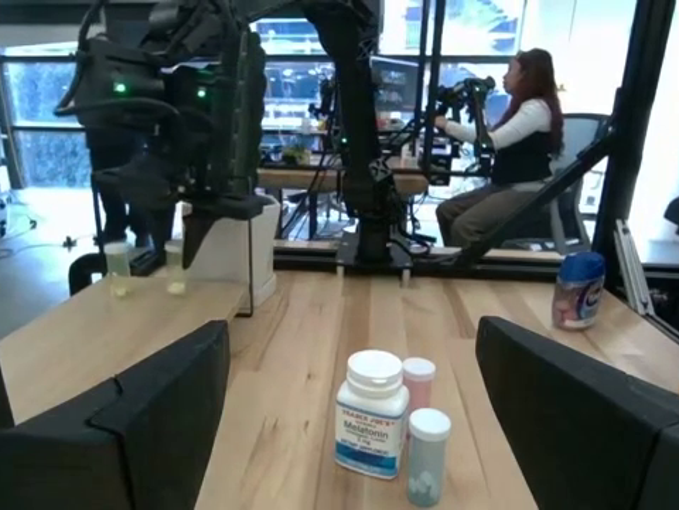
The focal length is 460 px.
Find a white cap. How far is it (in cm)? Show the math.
Location: (430, 424)
Edges: (409, 425), (450, 425)
Span in the image = 450 - 409 = 41 px
Physical span ~ 2.6 cm
Depth = focal length * physical span / span in the image = 460 * 2.6 / 41 = 29.2 cm
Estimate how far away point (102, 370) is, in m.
0.40
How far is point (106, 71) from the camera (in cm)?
39.7
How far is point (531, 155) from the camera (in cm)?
220.7
